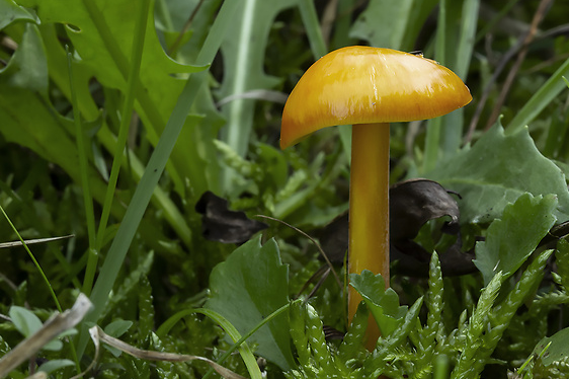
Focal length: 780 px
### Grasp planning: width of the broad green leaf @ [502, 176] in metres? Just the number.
0.019

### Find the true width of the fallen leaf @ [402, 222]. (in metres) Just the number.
0.018

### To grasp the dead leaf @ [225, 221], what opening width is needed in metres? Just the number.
0.008

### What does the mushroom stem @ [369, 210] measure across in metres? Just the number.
0.007

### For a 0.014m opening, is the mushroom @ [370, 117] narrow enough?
No

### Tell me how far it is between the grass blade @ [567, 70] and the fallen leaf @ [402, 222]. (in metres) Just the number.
0.057

